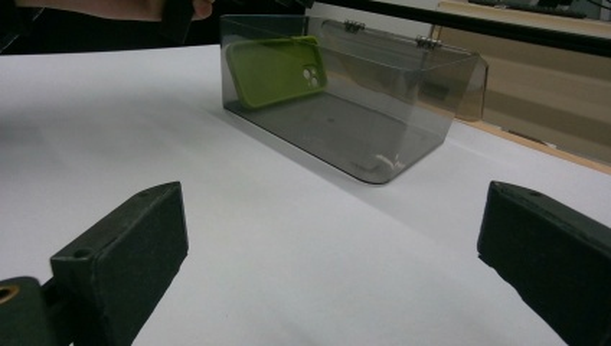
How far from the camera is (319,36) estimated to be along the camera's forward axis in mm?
439

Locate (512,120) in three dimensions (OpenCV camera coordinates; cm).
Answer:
(86.7, -21.8, 130.2)

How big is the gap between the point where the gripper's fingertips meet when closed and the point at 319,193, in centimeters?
13.6

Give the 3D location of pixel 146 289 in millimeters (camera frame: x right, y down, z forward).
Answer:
(-36, 27, 71)

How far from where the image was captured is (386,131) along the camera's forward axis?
9.54 inches

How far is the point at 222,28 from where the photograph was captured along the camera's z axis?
1.069 ft

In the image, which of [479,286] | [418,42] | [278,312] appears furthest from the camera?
[418,42]

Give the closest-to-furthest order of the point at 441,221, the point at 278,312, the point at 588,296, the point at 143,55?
the point at 588,296, the point at 278,312, the point at 441,221, the point at 143,55

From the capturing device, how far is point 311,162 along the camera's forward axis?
0.290 meters

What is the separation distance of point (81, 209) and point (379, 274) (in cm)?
19.5

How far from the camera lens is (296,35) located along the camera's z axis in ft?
1.373

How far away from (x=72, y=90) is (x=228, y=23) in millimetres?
211

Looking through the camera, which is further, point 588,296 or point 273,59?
point 273,59

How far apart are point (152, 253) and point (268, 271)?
0.113 m

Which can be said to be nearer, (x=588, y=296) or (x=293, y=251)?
(x=588, y=296)

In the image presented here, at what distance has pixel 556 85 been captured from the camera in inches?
45.42

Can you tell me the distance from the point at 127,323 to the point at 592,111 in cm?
151.4

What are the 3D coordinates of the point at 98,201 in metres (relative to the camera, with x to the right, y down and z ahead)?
(-0.141, 0.020, 0.212)

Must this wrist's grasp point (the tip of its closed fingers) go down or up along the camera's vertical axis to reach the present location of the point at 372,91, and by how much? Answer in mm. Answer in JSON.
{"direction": "up", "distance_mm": 67}

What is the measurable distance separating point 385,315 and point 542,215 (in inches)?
4.41

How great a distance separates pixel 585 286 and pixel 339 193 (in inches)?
7.50

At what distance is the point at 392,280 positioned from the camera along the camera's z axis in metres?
0.183

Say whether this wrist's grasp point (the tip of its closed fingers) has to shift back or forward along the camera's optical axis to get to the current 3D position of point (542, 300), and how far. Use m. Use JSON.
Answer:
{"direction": "back", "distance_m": 0.039}

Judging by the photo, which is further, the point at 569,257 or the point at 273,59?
the point at 273,59

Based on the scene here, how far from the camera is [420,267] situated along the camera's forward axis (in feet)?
0.638

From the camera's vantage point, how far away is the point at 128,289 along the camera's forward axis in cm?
6.4

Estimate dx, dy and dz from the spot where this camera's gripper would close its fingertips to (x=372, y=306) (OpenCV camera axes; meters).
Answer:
(0.027, 0.065, 0.054)
